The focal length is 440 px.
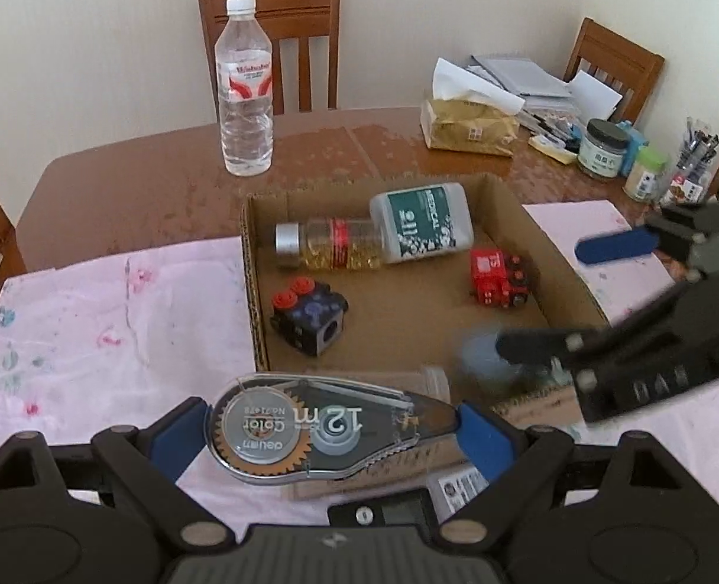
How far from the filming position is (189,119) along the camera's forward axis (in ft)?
3.910

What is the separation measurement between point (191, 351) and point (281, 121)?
0.436 metres

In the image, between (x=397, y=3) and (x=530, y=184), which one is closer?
(x=530, y=184)

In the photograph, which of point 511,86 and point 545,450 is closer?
point 545,450

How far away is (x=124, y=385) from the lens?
0.306m

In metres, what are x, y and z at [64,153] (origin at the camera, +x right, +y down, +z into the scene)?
(-0.918, -0.442, 1.106)

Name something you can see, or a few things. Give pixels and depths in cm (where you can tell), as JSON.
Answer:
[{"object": "tissue pack", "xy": [469, 125], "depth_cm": 56.6}, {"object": "shallow cardboard box", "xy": [253, 278], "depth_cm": 31.0}, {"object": "brown wooden table", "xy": [132, 197], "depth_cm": 48.5}, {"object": "pink cloth", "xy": [101, 328], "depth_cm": 34.3}, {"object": "water bottle", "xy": [245, 91]}, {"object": "clear correction-tape dispenser", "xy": [316, 428]}]

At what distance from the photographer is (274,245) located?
40.7 cm

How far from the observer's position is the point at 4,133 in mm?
972

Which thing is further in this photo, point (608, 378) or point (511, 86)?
point (511, 86)

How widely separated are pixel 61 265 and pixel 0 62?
1.042m

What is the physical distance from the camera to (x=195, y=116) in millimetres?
1194

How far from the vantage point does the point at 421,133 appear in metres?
0.633

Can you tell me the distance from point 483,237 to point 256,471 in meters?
0.374

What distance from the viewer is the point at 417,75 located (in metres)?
1.317

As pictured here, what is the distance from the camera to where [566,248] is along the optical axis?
46.5 cm

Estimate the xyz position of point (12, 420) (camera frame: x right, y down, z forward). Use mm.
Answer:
(-284, 105, 267)

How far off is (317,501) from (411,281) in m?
0.206
